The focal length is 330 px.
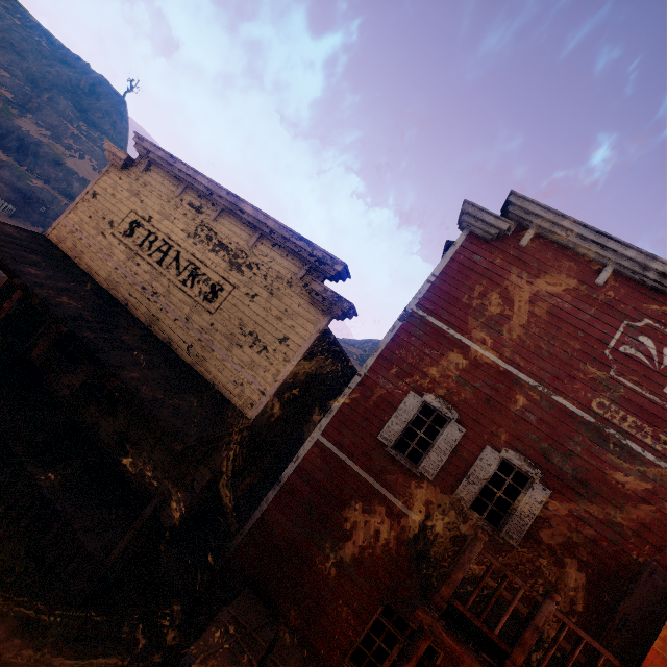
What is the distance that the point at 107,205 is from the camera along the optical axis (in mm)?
11266

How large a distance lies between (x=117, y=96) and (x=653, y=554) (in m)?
75.4

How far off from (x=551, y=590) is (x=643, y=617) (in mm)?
3574

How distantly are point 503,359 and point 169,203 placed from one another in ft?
35.7

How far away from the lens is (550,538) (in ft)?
22.4

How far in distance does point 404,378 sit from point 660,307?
5919 mm

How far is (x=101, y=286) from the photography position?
10.4 m

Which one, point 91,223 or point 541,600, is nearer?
point 541,600

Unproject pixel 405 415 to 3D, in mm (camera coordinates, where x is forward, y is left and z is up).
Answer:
(7871, -1710, -1931)

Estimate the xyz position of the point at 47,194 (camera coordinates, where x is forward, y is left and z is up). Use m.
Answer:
(32.91, 28.23, 13.73)

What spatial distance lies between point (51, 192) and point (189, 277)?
118 ft

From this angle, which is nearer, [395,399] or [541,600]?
[541,600]

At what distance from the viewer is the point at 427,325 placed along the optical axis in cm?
839

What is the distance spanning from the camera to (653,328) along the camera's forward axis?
7457mm

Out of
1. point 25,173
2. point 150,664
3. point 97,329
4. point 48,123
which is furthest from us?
point 48,123

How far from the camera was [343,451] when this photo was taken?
7980 mm

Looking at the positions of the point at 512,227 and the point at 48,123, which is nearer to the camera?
the point at 512,227

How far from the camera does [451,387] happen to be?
25.9 feet

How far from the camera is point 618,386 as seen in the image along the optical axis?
7.30 metres

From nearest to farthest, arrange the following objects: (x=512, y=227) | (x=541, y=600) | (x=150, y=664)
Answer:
1. (x=541, y=600)
2. (x=150, y=664)
3. (x=512, y=227)

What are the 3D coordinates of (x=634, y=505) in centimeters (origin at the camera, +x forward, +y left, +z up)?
(670, -604, -346)

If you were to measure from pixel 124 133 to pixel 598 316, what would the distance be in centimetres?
6976

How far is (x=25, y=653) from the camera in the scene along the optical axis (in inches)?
208
